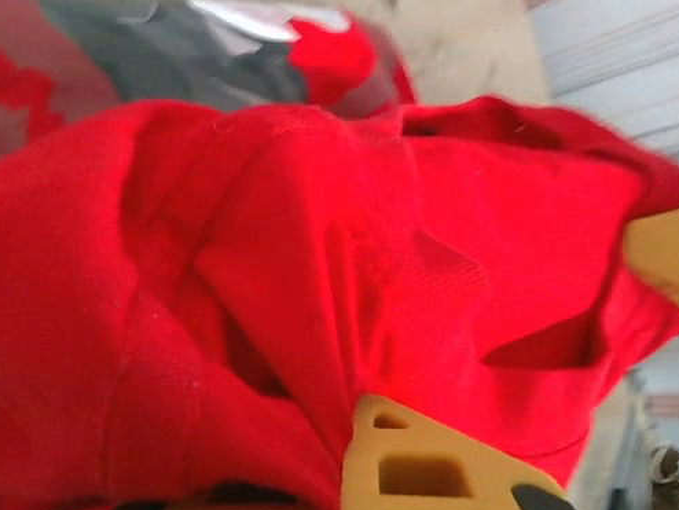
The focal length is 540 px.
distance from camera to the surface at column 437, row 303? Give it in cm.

about 9.5 cm

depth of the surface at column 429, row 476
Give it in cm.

about 7.4 cm

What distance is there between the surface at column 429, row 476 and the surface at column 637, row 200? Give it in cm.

about 14.7 cm

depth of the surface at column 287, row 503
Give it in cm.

about 6.2 cm

